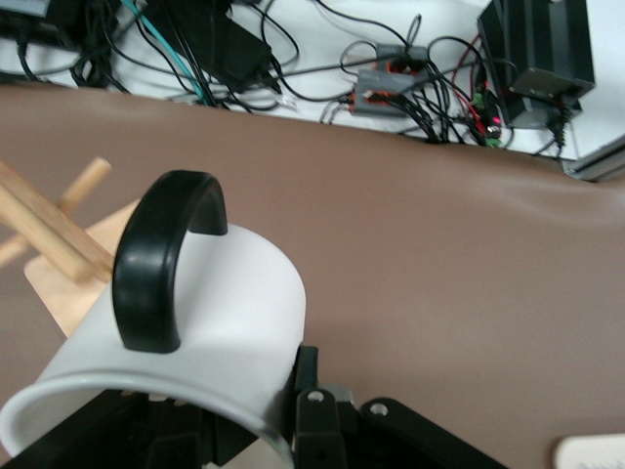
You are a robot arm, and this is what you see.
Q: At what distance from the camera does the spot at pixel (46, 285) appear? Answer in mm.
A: 433 mm
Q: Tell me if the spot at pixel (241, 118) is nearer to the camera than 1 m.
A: yes
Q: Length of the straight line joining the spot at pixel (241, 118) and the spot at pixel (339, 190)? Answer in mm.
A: 178 mm
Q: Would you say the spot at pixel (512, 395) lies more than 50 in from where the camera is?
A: no
